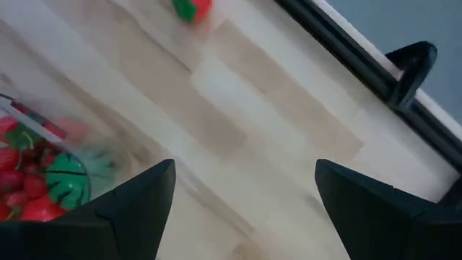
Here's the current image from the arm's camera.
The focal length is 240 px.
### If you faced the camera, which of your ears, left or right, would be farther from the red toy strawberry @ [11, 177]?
Left.

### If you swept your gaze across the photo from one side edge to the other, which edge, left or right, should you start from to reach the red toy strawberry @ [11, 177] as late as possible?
Right.

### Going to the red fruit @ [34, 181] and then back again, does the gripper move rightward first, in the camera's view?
No.

